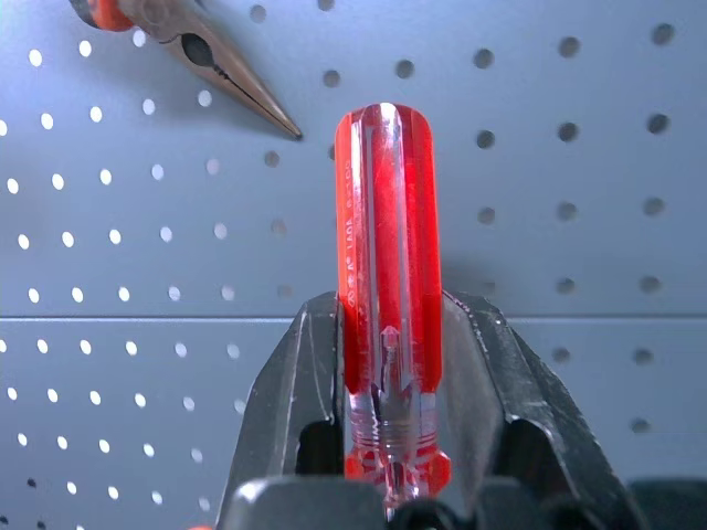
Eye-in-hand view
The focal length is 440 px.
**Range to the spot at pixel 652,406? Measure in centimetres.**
14.3

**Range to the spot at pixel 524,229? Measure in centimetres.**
13.9

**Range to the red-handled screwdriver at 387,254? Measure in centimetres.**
9.3

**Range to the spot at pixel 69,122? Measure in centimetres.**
16.4

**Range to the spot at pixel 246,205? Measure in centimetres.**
15.5

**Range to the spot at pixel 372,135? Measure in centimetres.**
9.5

